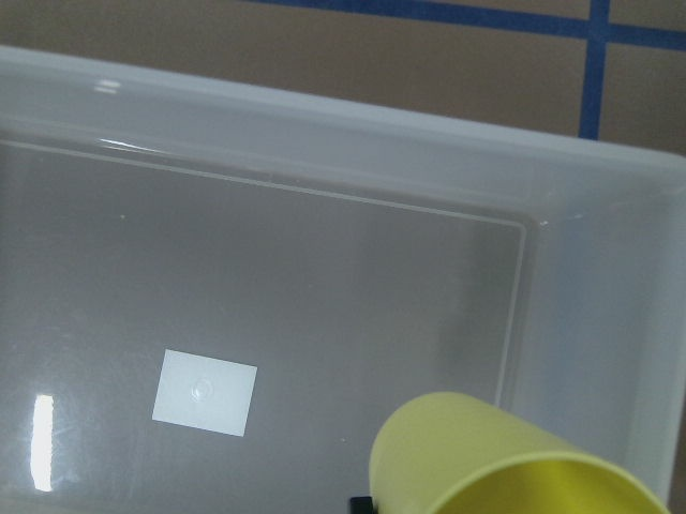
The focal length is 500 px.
the small white label depth (from camera) (inches) ... 9.6
the small white label - width (inches) ... 1.8
